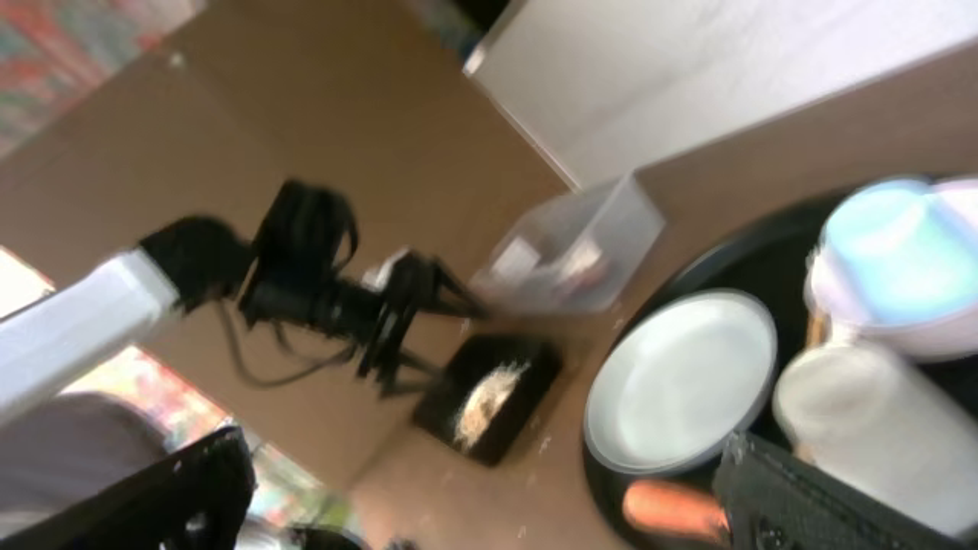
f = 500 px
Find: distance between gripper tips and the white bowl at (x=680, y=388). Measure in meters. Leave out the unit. 0.388
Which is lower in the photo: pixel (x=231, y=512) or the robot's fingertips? pixel (x=231, y=512)
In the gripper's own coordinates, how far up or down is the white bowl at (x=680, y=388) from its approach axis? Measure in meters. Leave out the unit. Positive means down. +0.203
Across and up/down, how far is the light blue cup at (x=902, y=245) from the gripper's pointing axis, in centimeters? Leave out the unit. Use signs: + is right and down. [+23.1, +2.8]
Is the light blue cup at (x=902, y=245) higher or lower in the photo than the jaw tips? higher
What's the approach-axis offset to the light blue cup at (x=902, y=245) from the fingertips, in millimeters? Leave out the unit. 185
